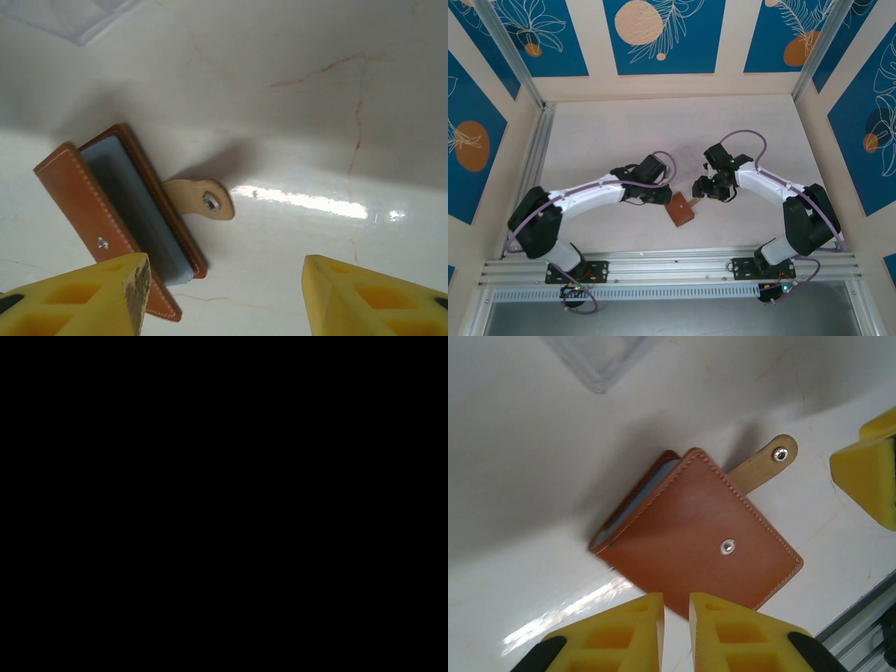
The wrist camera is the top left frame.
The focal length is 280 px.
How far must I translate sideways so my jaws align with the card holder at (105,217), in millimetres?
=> Estimate: 57mm left.
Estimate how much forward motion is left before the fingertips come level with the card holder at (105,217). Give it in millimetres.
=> 36mm or so.
